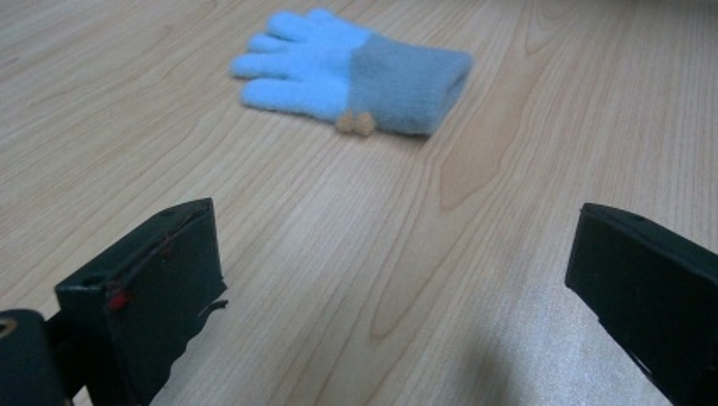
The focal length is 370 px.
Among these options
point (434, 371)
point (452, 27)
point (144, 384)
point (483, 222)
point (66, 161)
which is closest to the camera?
point (144, 384)

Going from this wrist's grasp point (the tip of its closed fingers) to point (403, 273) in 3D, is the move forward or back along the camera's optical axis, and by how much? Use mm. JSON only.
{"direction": "forward", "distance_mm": 18}

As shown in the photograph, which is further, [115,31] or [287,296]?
[115,31]

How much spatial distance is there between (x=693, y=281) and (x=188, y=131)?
193mm

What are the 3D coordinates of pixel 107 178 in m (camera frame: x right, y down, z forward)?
(-0.114, -0.011, 0.166)

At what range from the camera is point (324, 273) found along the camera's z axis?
0.133 meters

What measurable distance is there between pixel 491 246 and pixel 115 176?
16.5cm

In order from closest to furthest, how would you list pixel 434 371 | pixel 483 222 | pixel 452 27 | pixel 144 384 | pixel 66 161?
pixel 144 384 → pixel 434 371 → pixel 483 222 → pixel 66 161 → pixel 452 27

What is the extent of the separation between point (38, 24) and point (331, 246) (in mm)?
288

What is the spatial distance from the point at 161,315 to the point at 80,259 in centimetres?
10.1

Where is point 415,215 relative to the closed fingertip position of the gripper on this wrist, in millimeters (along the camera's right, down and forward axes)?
(13, -3, 33)

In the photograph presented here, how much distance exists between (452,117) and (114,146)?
16.7cm

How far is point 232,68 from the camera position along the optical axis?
20.9 cm

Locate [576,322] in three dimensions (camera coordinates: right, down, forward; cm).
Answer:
(7.1, 3.9, 11.8)

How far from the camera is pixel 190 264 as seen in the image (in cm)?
7.6

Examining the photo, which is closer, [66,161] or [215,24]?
[66,161]

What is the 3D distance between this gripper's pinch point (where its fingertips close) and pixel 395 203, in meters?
0.038

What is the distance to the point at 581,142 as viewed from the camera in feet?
0.553

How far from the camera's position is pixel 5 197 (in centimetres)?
16.1

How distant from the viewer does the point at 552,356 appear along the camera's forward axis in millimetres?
113

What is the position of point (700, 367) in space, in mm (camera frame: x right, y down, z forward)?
(56, 27, 60)

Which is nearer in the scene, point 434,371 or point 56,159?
point 434,371

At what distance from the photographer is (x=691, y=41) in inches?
8.53

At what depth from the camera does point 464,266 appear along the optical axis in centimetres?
13.3

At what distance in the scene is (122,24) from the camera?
0.842 feet

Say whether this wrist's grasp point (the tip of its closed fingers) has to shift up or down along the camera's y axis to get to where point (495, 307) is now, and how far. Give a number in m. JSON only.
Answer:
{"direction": "down", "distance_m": 0.027}

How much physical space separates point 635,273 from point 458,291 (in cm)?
6.2
